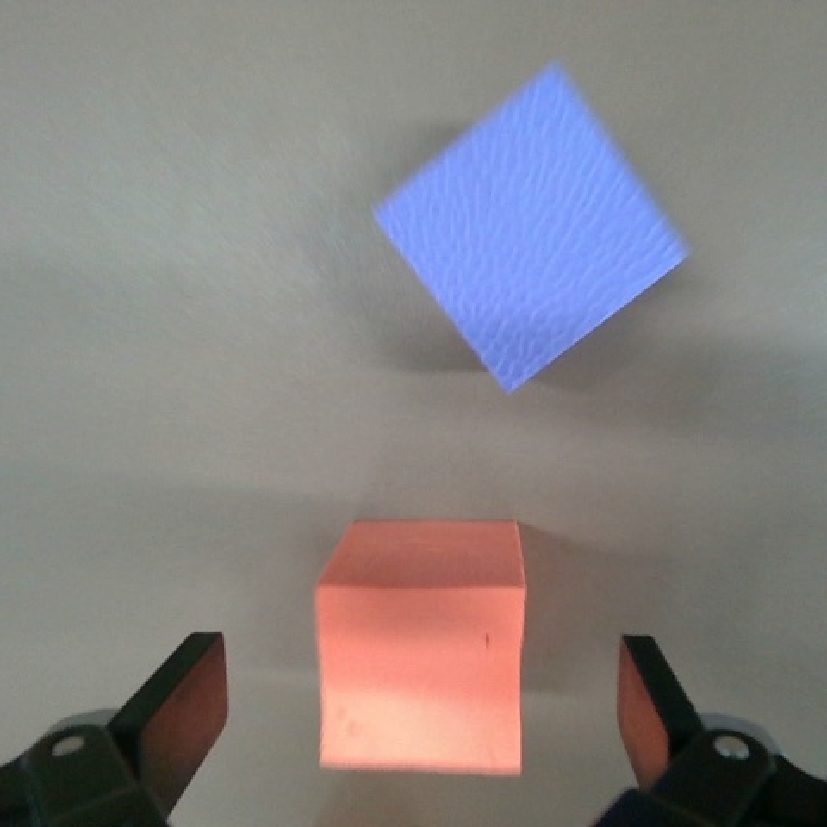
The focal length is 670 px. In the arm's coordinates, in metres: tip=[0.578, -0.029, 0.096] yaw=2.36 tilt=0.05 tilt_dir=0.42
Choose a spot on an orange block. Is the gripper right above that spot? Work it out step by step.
Orange block: pixel (422, 646)
Going straight down, the gripper lands at: (431, 609)
Gap right in the picture ≈ -0.004 m
Gap up in the picture ≈ -0.013 m
Picture right, in the arm's axes = (cos(yaw), sin(yaw)) = (cos(2.36), sin(2.36)) = (-0.710, 0.704)
Picture up, in the arm's axes = (-sin(yaw), cos(yaw)) = (-0.704, -0.710)
Move = gap right * picture right + gap up * picture up = -0.004 * (-0.710, 0.704) + (-0.013) * (-0.704, -0.710) = (0.012, 0.006) m
Goal = tip + move = (0.578, -0.029) + (0.012, 0.006) = (0.590, -0.023) m
Distance to move = sqrt(0.012^2 + 0.006^2) = 0.013 m
Lined up (within 0.02 m)? 0.013 < 0.02, so yes
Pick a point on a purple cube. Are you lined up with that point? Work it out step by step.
Purple cube: pixel (529, 226)
Going straight down, the gripper lands at: (431, 609)
Gap right in the picture ≈ 0.029 m
Gap up in the picture ≈ 0.110 m
Picture right, in the arm's axes = (cos(yaw), sin(yaw)) = (cos(2.36), sin(2.36)) = (-0.710, 0.704)
Picture up, in the arm's axes = (-sin(yaw), cos(yaw)) = (-0.704, -0.710)
Move = gap right * picture right + gap up * picture up = 0.029 * (-0.710, 0.704) + 0.110 * (-0.704, -0.710) = (-0.098, -0.058) m
Goal = tip + move = (0.578, -0.029) + (-0.098, -0.058) = (0.480, -0.087) m
Distance to move = sqrt((-0.098)^2 + (-0.058)^2) = 0.114 m
Lined up (within 0.02 m)? 0.114 >= 0.02, so no
